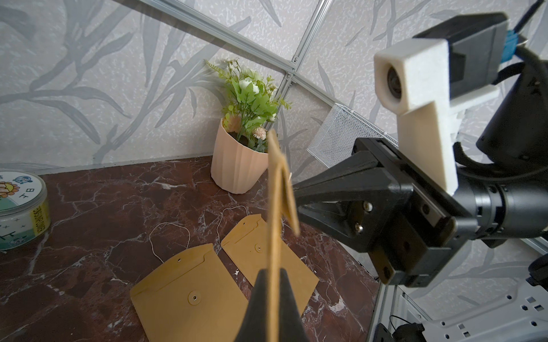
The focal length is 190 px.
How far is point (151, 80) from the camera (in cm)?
48.6
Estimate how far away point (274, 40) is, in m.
0.672
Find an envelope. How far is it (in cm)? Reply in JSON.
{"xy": [189, 301], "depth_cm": 36.4}
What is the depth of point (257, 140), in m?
0.624
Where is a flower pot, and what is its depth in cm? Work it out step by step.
Position in the image: (238, 164)
Endpoints: (214, 148), (257, 180)
Size in the image = sqrt((257 - 214)^2 + (180 - 148)^2) = 54 px
Physical size: about 16.3 cm
Depth = focal length * physical size / size in the image = 190 * 16.3 / 54 = 57.4 cm
